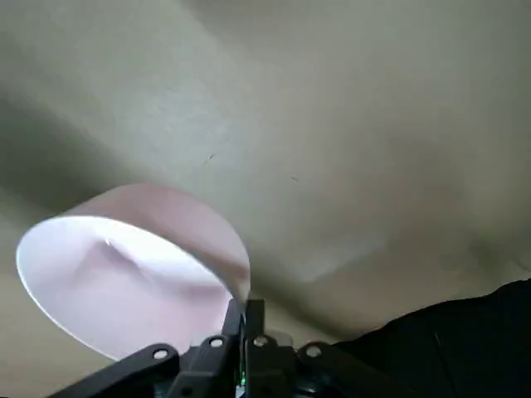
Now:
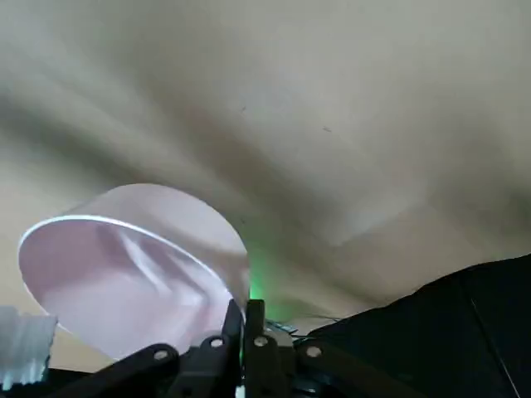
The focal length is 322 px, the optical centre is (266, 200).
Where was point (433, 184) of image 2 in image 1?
[397, 229]
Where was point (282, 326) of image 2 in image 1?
hidden
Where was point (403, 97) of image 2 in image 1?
[366, 152]
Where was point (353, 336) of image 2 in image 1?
hidden
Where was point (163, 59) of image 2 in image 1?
[135, 109]
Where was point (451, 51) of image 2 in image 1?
[409, 116]
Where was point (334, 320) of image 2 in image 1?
hidden
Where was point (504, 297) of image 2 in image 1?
[466, 335]
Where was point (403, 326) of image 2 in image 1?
[372, 360]
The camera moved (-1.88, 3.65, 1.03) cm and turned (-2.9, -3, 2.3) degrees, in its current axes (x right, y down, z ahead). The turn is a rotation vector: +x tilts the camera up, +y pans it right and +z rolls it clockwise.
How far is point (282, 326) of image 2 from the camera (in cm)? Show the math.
In image 1: hidden, so can't triangulate
Depth ~ 90.6 cm
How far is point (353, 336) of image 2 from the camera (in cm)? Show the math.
In image 1: hidden, so can't triangulate
Depth ~ 86.2 cm
